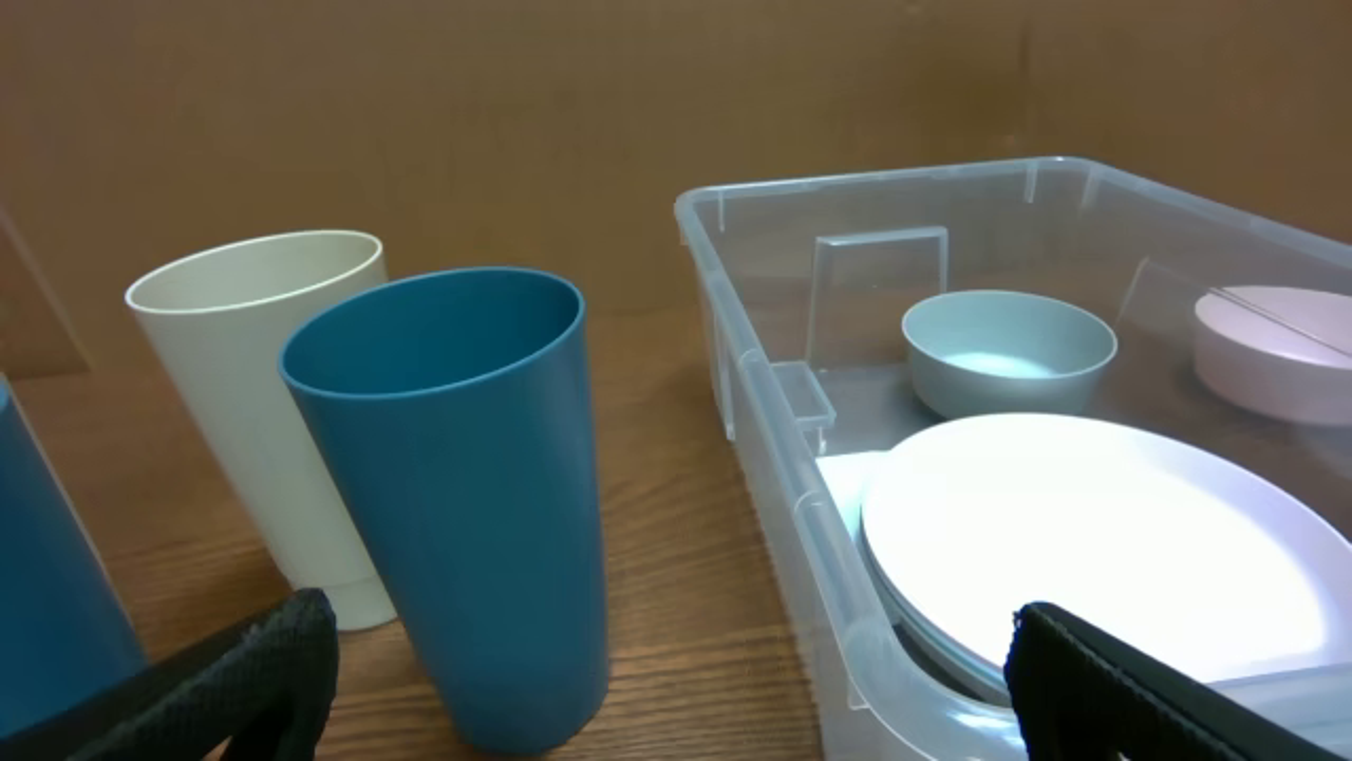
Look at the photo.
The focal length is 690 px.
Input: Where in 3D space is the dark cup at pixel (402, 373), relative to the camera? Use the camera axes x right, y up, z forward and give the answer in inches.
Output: (-3.9, 0.1, 9.7)
